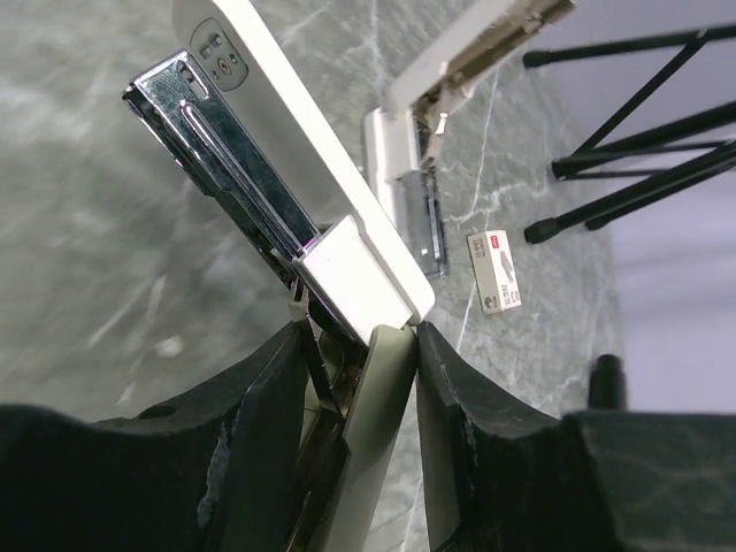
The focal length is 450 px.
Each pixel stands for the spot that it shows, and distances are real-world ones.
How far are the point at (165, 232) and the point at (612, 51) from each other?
approx 464 millimetres
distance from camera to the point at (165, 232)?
146 millimetres.
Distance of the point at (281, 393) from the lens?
Approximately 100 millimetres.
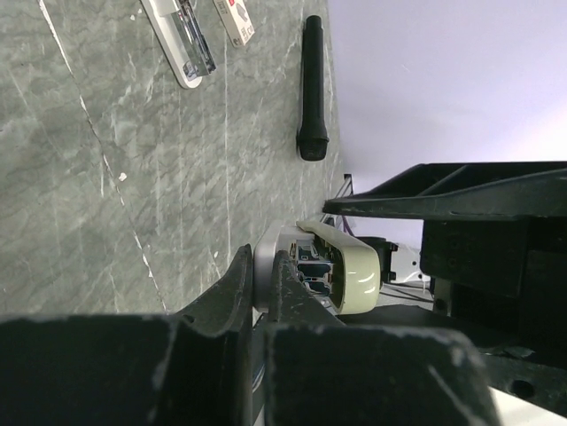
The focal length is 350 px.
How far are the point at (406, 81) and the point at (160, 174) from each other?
approx 608 millimetres
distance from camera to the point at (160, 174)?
297 millimetres.
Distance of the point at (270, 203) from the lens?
Approximately 487 millimetres.
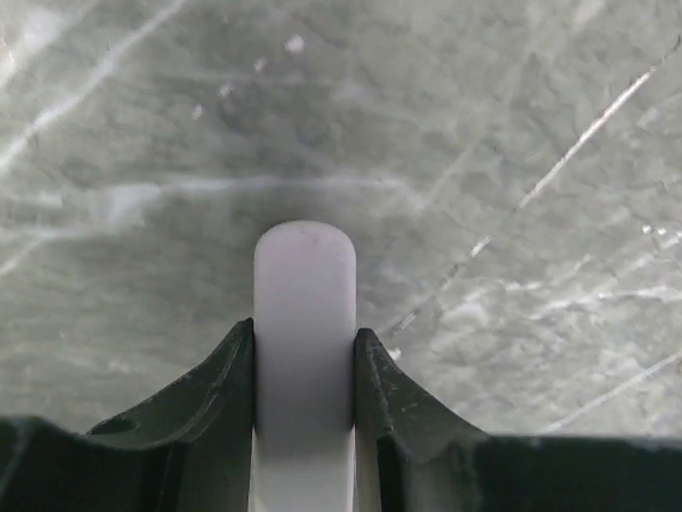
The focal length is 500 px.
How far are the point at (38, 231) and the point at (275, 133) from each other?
approx 68 millimetres
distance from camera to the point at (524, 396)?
262 millimetres.
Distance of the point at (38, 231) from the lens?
Approximately 129 millimetres.
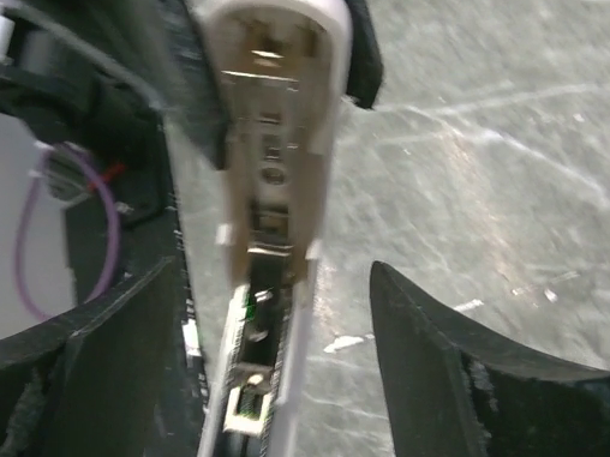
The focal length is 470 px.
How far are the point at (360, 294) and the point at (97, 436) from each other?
approx 273 millimetres
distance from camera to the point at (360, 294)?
351 millimetres.
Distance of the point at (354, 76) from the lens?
Approximately 102 millimetres.
